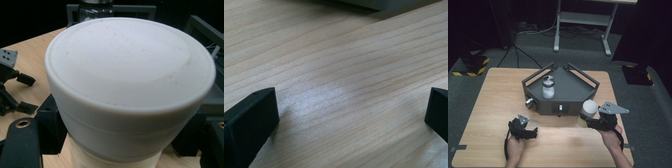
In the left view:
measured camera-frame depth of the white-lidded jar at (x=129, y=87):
1.8 inches
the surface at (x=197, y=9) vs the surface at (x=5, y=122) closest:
The surface at (x=5, y=122)
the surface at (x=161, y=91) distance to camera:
1.8 inches
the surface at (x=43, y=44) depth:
21.2 inches
